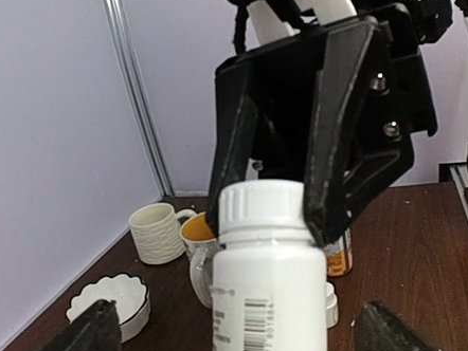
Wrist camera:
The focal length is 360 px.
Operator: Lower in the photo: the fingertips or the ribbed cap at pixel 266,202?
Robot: The fingertips
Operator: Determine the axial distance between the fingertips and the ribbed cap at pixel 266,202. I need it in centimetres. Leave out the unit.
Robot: 1.3
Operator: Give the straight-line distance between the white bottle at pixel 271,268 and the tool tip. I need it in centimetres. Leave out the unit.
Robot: 2.5
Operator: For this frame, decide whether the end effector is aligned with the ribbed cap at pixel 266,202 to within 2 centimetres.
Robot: Nope
